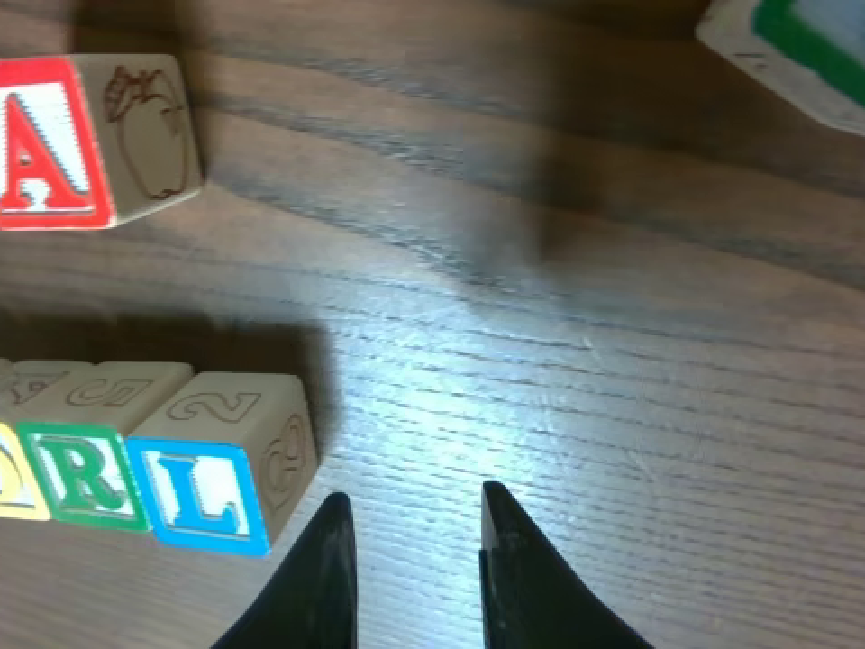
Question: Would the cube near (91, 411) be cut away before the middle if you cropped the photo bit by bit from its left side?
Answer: Yes

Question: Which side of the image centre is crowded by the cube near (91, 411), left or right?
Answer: Left

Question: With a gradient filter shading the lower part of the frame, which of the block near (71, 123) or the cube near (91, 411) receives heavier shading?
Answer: The cube

